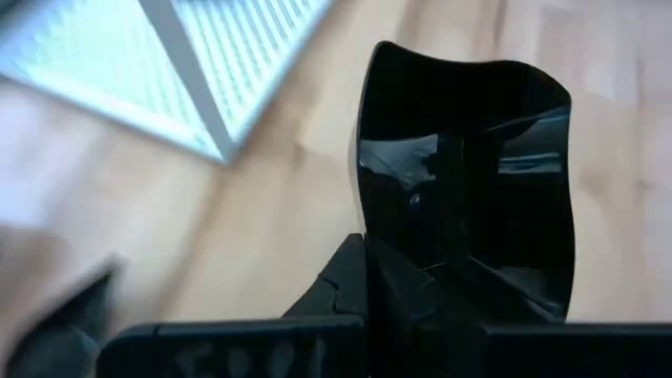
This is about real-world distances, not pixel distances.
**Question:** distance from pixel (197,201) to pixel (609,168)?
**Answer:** Approx. 12.5 in

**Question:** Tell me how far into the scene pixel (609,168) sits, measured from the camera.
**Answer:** Approx. 10.5 in

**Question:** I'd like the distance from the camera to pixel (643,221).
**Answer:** Approx. 9.9 in

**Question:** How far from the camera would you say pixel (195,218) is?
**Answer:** Approx. 9.4 in

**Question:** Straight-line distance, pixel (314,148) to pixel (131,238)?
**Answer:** Approx. 5.6 in

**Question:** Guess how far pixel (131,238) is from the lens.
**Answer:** Approx. 9.1 in

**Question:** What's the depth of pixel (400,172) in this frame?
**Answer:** Approx. 5.2 in

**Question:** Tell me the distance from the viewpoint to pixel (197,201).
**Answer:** Approx. 9.6 in

